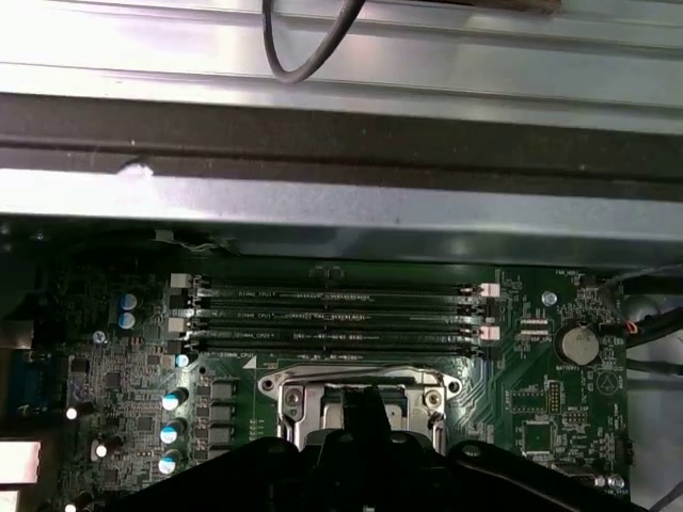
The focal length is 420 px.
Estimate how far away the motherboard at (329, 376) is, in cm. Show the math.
True size ~ 29.1 cm
Endpoints: (64, 384), (624, 368)
Apparent size = sqrt((624 - 64)**2 + (384 - 368)**2) = 560 px
Depth = focal length * true size / apparent size = 420 * 29.1 / 560 = 21.8 cm
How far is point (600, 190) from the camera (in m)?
0.072
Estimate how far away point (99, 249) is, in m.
0.194
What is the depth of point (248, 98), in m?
0.250
